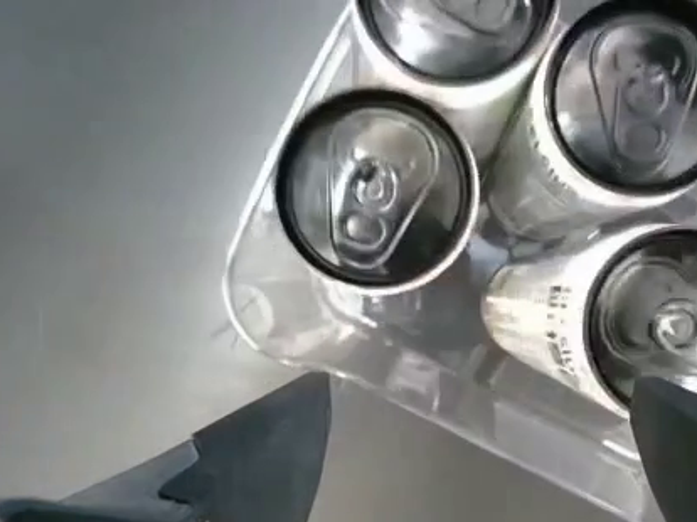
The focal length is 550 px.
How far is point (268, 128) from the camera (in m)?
0.304
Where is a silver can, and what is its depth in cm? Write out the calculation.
Position in the image: (453, 51)
Endpoints: (357, 80), (527, 80)
Apparent size = 527 − 357 = 170 px
True size ≈ 4.7 cm
Depth = focal length × true size / apparent size = 550 × 4.7 / 170 = 15.2 cm
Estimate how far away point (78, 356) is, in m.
0.318
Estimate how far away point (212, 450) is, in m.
0.071
